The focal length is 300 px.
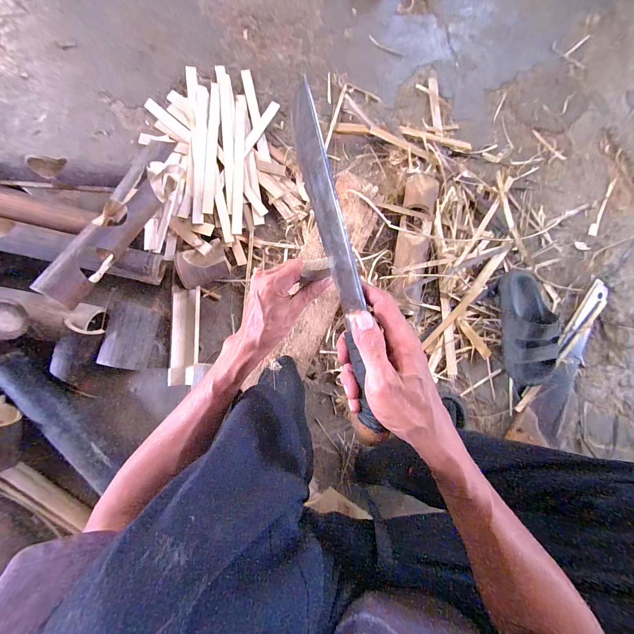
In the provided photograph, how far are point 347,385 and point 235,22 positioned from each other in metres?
0.965

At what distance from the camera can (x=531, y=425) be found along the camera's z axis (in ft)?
2.054

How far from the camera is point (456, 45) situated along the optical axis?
2.501 ft

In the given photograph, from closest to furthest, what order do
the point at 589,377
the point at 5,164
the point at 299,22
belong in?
the point at 5,164 < the point at 589,377 < the point at 299,22

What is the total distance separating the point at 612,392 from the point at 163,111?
1209mm

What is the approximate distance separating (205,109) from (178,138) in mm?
91

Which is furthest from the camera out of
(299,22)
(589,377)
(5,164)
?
(299,22)

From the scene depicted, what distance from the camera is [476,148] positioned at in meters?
0.728

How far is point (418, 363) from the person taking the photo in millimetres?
239

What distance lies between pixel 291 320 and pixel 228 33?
844mm

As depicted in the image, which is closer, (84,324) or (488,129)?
(84,324)

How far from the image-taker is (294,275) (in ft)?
1.095

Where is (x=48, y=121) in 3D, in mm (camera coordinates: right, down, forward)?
(-624, -456, 695)

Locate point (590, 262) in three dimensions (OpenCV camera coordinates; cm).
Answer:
(65.7, -13.1, 71.6)

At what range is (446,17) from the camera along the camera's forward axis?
2.530ft

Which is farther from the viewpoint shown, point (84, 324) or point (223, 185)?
point (223, 185)

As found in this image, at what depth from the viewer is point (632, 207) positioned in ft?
2.405

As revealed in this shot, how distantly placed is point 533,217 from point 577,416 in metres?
0.462

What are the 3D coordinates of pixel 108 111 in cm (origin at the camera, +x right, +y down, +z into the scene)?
(-48.9, -48.2, 70.1)

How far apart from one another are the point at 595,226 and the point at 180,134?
0.999 meters

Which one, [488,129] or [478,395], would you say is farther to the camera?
[488,129]

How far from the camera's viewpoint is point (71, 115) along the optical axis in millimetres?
695

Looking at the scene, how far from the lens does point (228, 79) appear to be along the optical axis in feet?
2.336
